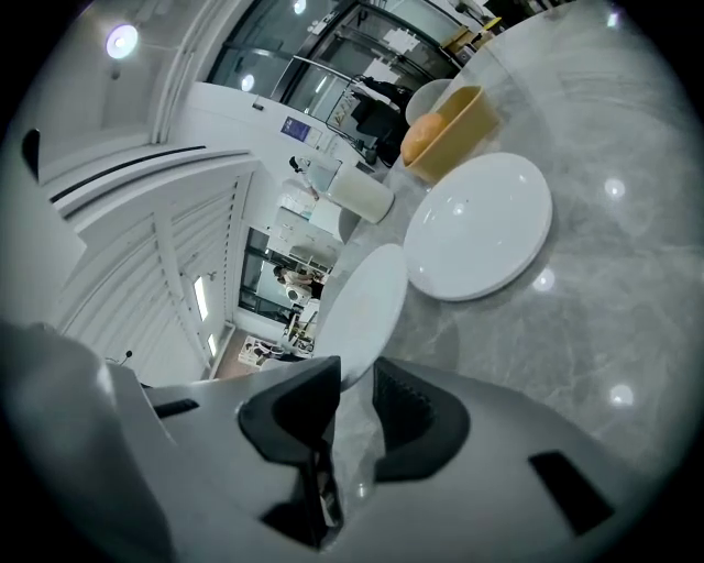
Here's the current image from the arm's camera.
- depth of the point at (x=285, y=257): 3.67m
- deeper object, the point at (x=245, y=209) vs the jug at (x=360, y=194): The point at (x=245, y=209)
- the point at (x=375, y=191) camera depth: 0.31m
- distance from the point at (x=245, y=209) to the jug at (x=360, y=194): 3.60m
